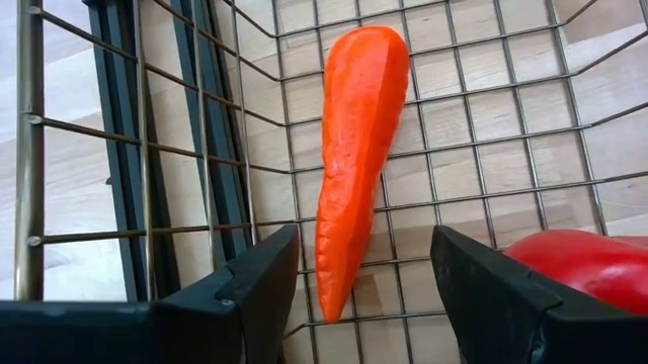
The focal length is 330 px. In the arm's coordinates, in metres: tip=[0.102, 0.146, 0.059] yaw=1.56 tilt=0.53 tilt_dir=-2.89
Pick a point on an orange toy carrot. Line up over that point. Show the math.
Orange toy carrot: pixel (353, 161)
Where the gripper would land: (361, 240)
Error right in the picture ≈ -0.002 m
Error up in the picture ≈ 0.033 m
Picture right, in the arm's axes = (cos(yaw), sin(yaw)) = (cos(1.56), sin(1.56)) = (0.011, 1.000)
Picture up, in the arm's axes = (-sin(yaw), cos(yaw)) = (-1.000, 0.011)
Move = error right × picture right + error up × picture up = -0.002 × (0.011, 1.000) + 0.033 × (-1.000, 0.011) = (-0.033, -0.002) m
Goal = tip + move = (0.102, 0.146) + (-0.033, -0.002) = (0.069, 0.144) m
Length of the move = √((-0.033)² + (-0.002)²) = 0.033 m
Lined up before the move (within 0.02 m)? 0.033 ≥ 0.02, so no
